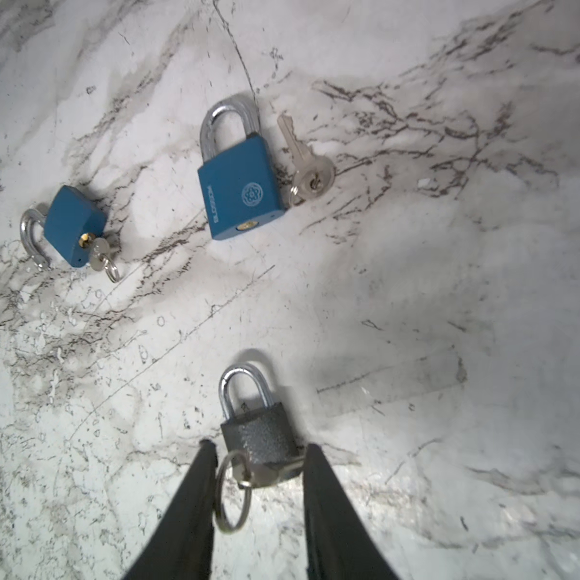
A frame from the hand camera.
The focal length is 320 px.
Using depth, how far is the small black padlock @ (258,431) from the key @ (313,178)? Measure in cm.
10.8 centimeters.
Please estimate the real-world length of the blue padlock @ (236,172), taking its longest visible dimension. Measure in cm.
6.3 centimeters.
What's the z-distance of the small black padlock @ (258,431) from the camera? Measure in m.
0.142 meters.
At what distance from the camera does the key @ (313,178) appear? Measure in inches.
5.7 inches.
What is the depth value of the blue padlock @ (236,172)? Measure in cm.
14.8 centimeters.
